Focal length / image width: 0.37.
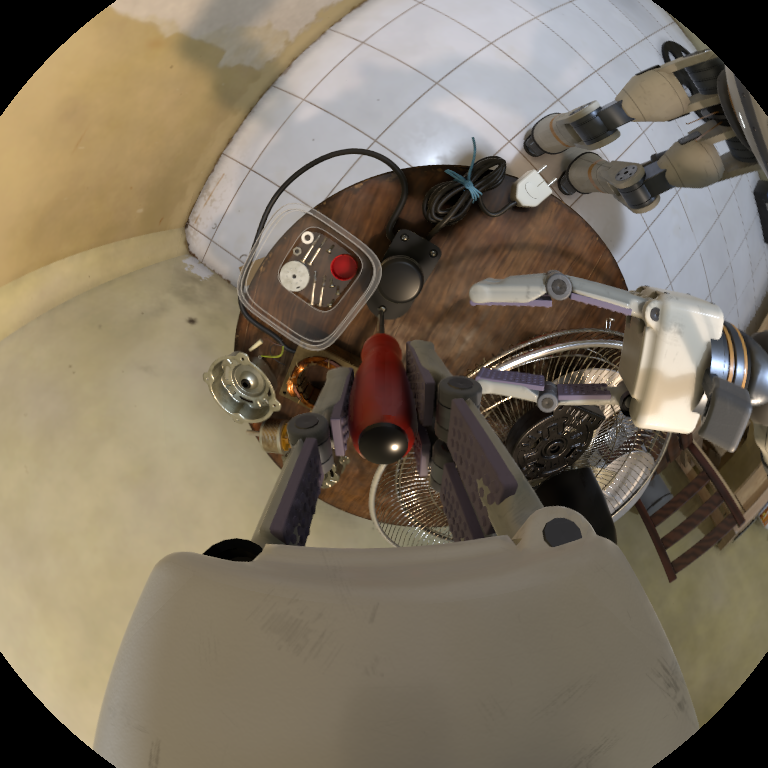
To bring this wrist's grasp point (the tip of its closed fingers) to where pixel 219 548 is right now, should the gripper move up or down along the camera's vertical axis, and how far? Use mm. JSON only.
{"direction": "down", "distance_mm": 28}

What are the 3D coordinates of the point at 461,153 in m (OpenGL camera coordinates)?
(0.238, 0.707, -0.640)

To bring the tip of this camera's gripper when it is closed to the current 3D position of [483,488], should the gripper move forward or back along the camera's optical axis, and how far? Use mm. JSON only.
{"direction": "back", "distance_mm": 70}

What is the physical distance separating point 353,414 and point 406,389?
0.080ft

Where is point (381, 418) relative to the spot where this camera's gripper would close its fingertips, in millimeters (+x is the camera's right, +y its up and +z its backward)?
(1, -5, 34)

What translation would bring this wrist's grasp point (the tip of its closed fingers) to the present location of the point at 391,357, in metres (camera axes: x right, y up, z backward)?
(0.005, 0.020, -0.011)

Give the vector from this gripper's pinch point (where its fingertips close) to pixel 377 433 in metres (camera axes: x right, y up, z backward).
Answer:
(-0.001, -0.010, 0.036)

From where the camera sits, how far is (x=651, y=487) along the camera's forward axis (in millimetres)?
1110

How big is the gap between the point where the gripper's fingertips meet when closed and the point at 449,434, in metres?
0.05

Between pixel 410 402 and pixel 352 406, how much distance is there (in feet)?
0.07

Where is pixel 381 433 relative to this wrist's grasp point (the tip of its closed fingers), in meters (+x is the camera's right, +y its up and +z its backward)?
(0.001, -0.010, 0.036)

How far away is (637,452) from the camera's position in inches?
13.57

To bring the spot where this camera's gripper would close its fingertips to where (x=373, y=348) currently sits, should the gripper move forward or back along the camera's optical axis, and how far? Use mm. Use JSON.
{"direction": "forward", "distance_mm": 31}

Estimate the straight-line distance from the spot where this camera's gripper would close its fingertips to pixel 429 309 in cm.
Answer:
23.0

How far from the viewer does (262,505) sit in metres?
0.49

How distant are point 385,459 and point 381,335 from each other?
0.10m

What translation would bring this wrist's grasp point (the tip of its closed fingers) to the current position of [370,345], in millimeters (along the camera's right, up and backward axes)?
(-7, 30, -37)

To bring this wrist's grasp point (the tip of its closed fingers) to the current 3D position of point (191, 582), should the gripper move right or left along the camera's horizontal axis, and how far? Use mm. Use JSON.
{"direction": "left", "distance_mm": 27}

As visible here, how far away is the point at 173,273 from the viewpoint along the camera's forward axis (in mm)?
711

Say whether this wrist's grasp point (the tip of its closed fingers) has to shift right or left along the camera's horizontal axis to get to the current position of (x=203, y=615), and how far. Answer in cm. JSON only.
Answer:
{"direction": "left", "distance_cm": 2.3}
